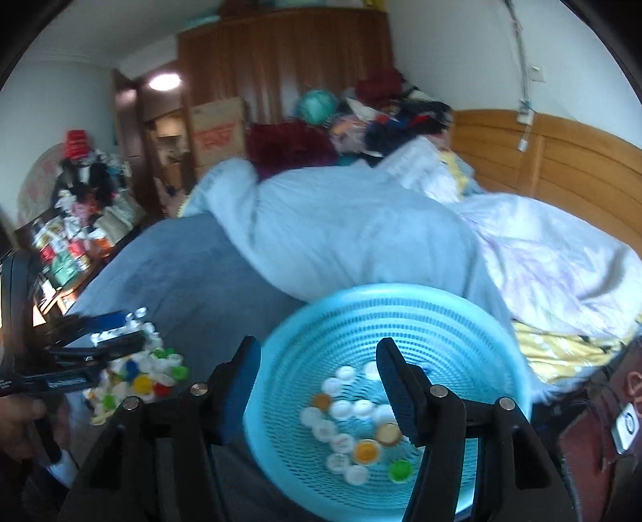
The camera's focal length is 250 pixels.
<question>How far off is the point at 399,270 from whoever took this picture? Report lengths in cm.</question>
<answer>~45.5 cm</answer>
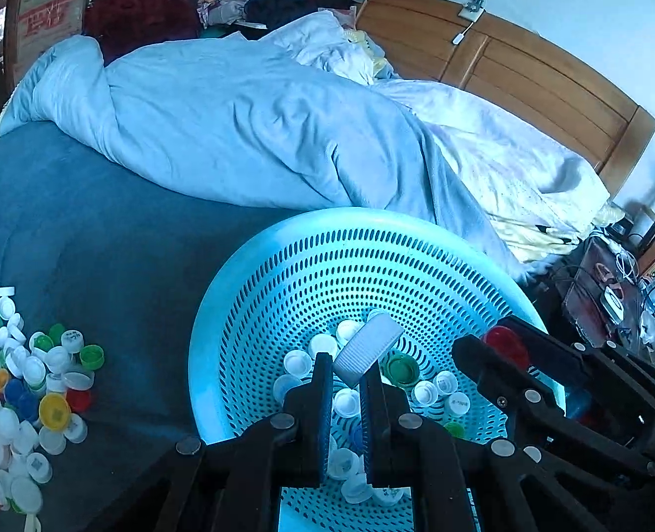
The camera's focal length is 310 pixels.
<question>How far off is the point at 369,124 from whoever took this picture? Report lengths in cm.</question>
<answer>~53.7 cm</answer>
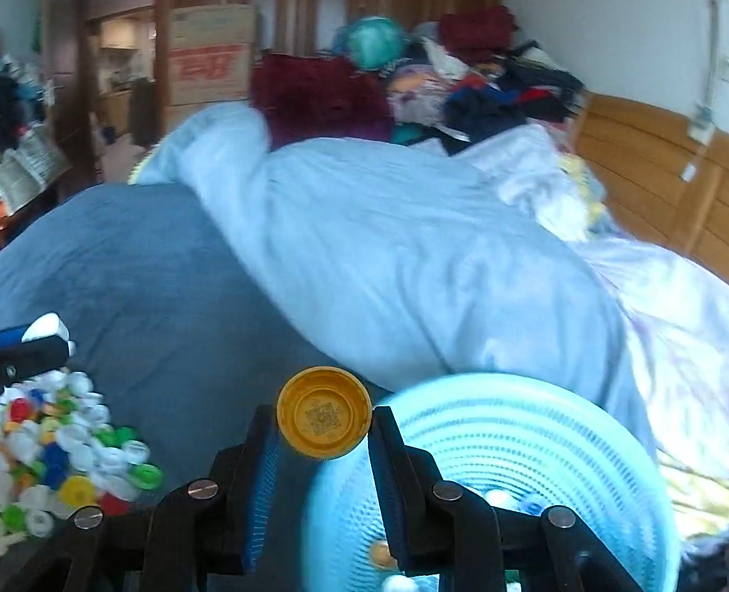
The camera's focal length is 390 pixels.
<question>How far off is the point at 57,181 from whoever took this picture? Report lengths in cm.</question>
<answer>~159.5 cm</answer>
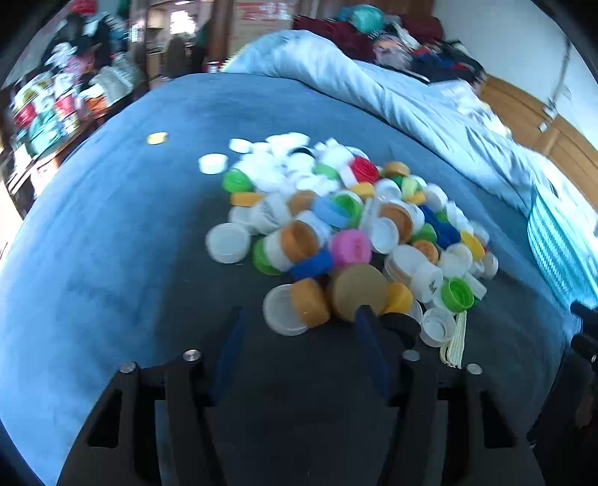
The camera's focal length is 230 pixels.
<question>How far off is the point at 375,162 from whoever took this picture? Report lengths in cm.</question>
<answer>~33.9 cm</answer>
